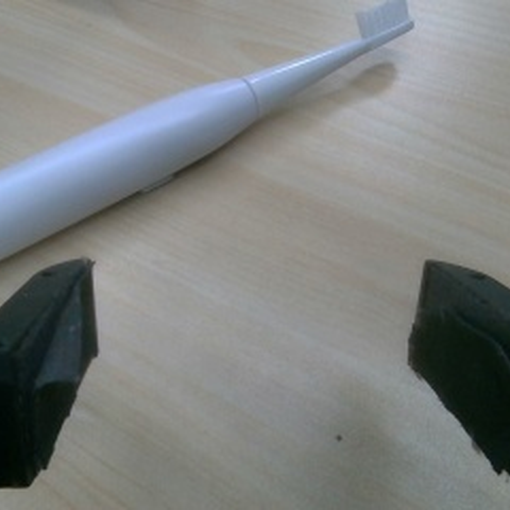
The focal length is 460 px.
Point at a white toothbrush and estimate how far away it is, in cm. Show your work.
Pixel: (60, 185)
Opposite edges: (92, 131), (122, 199)
Size in pixels = sqrt((122 - 92)^2 + (199 - 131)^2) = 74 px
Actual size ≈ 2.5 cm
Depth = focal length * actual size / size in pixels = 460 * 2.5 / 74 = 15.5 cm
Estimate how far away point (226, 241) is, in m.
0.156
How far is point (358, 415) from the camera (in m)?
0.126
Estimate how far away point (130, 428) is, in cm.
12.5
